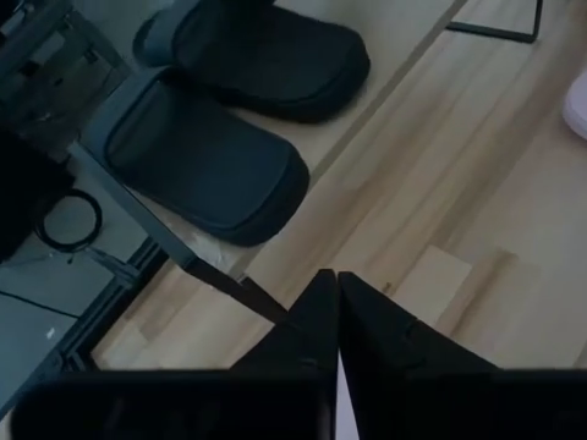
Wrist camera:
Input: Depth estimate for the surface at (43,180), please. In mm, please. Tell me briefly.
Output: Approximately 2007 mm.
Input: The surface at (252,358) — depth in mm? Answer in a sentence.
Output: I'd estimate 62 mm.
Input: The surface at (329,243) and the surface at (70,99): which of them is farther from the lens? Answer in a sentence.
Output: The surface at (70,99) is the farther one.
Input: how far away is the surface at (343,313) from the camera in this shot
In mm, please. Tell me briefly.
Output: Somewhere near 88 mm.
Input: Quick one: the surface at (153,243) or the surface at (171,87), which is farther out from the camera? Tell me briefly.
Output: Farther: the surface at (153,243)
Input: Estimate how far the surface at (329,243) lies from the surface at (43,180) in the physical scene. In mm, please. Tell me briefly.
Output: approx 2075 mm
Input: Roughly how far is the surface at (70,99) from the surface at (171,87) in the actual scene in mm? Answer in a sentence.
Output: The distance is about 2616 mm.
